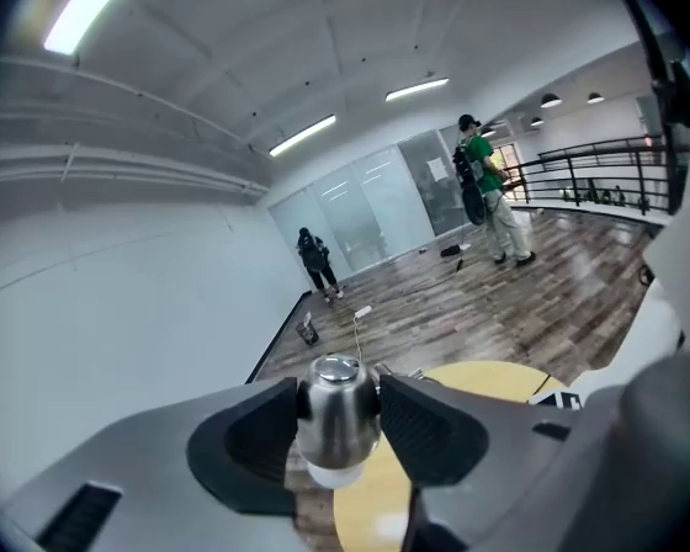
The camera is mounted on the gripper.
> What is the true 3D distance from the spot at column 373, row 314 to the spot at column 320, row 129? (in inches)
164.3 inches
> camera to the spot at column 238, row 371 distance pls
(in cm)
196.7 centimetres
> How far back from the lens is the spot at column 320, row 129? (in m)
3.651 metres
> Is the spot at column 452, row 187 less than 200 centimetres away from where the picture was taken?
no
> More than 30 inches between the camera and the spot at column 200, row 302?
yes
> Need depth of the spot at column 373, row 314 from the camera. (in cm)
243.2 centimetres
